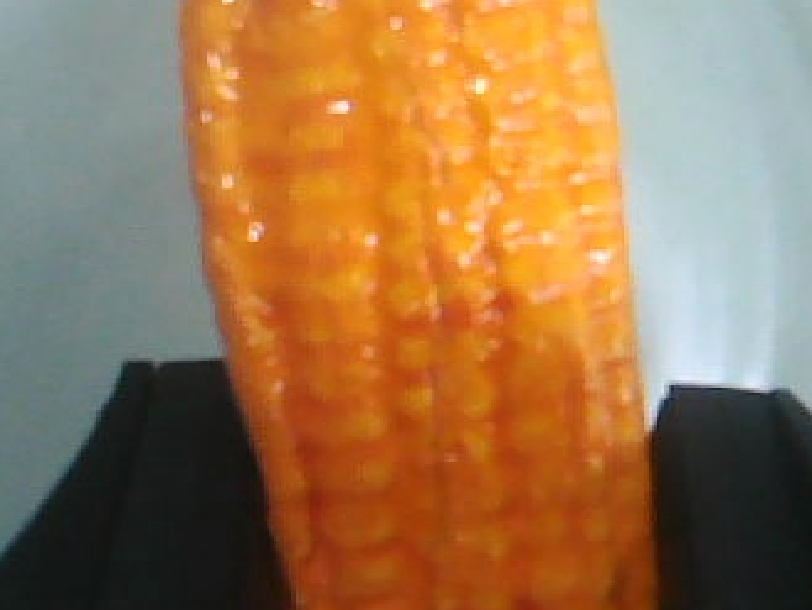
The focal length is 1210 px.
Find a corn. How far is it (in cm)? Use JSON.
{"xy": [401, 122], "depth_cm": 9.2}
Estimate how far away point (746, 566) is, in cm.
8.9
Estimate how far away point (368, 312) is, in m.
0.092
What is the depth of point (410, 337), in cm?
9.2
